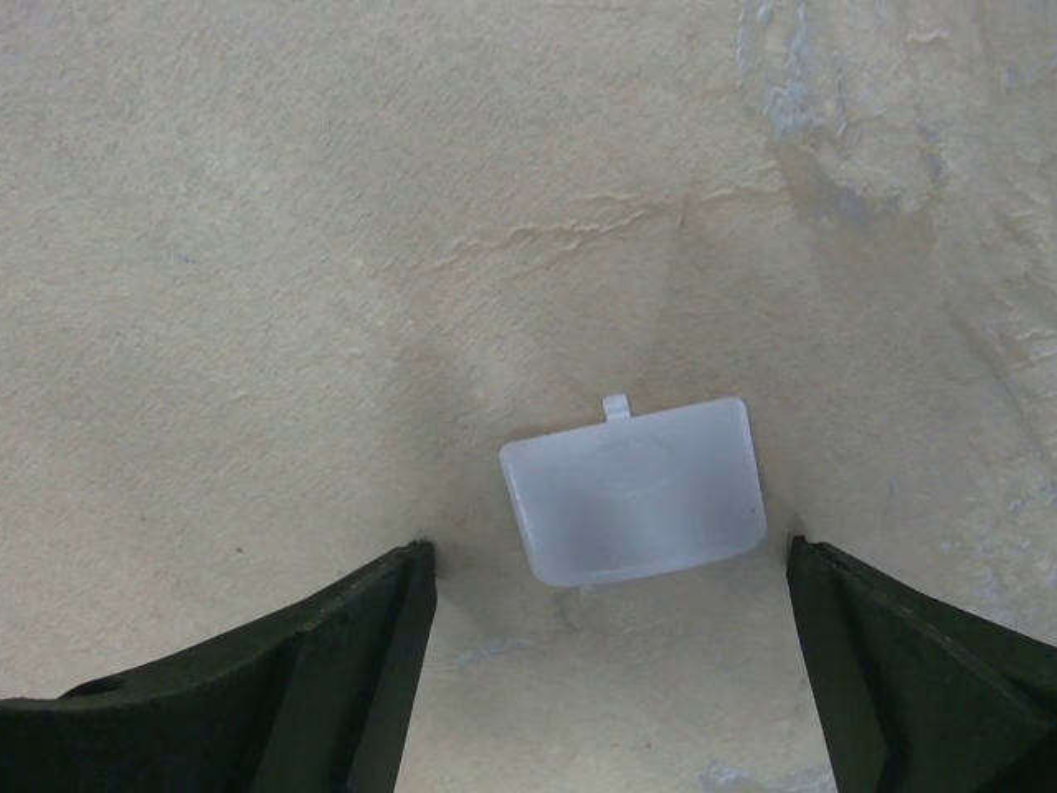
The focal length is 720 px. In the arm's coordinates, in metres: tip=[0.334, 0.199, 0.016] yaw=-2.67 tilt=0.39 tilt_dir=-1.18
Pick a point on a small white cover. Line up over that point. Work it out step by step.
Small white cover: pixel (636, 486)
Going straight down, the gripper lands at: (613, 533)
Gap right in the image ≈ 0.005 m
Gap up in the image ≈ 0.013 m
Image right, in the arm's axes = (cos(yaw), sin(yaw)) = (cos(-2.67), sin(-2.67)) = (-0.891, -0.454)
Image up, in the arm's axes = (-sin(yaw), cos(yaw)) = (0.454, -0.891)
Move = gap right × image right + gap up × image up = 0.005 × (-0.891, -0.454) + 0.013 × (0.454, -0.891) = (0.001, -0.014) m
Target = tip + move = (0.334, 0.199) + (0.001, -0.014) = (0.335, 0.185) m
Distance to move = √(0.001² + (-0.014)²) = 0.014 m
Lined up already (within 0.02 m)? 0.014 < 0.02, so yes
